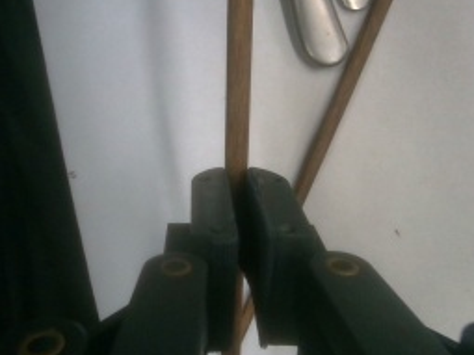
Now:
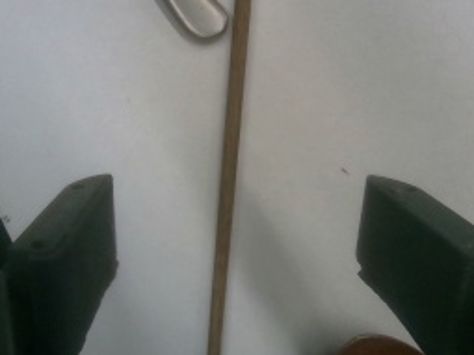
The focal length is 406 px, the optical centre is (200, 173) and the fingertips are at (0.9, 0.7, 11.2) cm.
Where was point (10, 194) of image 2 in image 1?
[82, 151]
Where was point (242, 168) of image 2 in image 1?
[310, 200]
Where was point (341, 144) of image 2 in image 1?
[404, 207]
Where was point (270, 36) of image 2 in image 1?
[378, 82]
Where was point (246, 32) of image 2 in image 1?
[359, 70]
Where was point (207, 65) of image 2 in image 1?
[310, 91]
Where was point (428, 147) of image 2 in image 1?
out of view
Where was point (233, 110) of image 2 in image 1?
[320, 144]
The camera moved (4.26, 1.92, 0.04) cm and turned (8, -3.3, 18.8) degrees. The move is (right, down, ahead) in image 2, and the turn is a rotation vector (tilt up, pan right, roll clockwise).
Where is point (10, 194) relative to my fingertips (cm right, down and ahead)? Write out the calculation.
Same point in image 1: (82, 151)
Lens distortion: small
With the camera's turn undone = (82, 151) rotated by (-8, 3.3, -18.8) degrees = (114, 242)
Shift in x = 114 - 10 = 104 px
Pixels from centre = 114 - 200 = -86 px
Depth = (focal length * move right - pixels from centre * move ahead) / shift = (406 * 4.26 - (-86) * 0.04) / 104 = (1729.56 - (-3.44)) / 104 = 1733 / 104 = 16.7 cm
Right of the camera = (x - centre x) * depth / focal length = (10 - 200) * 16.7 / 406 = -7.8 cm
Down from the camera = (y - centre y) * depth / focal length = (194 - 173) * 16.7 / 406 = 0.9 cm
From the fingertips = (right, down, depth) - fingertips = (-7.8, 0.9, 16.7) - (0.9, 0.7, 11.2) = (-8.7, 0.2, 5.5) cm
Is that point where the fingertips would close? no
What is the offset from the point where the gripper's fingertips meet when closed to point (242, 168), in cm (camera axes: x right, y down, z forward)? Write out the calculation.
Same point in image 1: (310, 200)
Lens distortion: small
With the camera's turn undone = (310, 200) rotated by (-8, 3.3, -18.8) degrees = (349, 215)
Shift in x = 349 - 242 = 107 px
Pixels from centre = 349 - 200 = 149 px
Depth = (focal length * move right - pixels from centre * move ahead) / shift = (406 * 4.26 - 149 * 0.04) / 107 = (1729.56 - 5.96) / 107 = 1723.6 / 107 = 16.1 cm
Right of the camera = (x - centre x) * depth / focal length = (242 - 200) * 16.1 / 406 = 1.7 cm
Down from the camera = (y - centre y) * depth / focal length = (168 - 173) * 16.1 / 406 = -0.2 cm
From the fingertips = (right, down, depth) - fingertips = (1.7, -0.2, 16.1) - (0.9, 0.7, 11.2) = (0.8, -0.9, 4.9) cm
Is that point where the fingertips would close? no
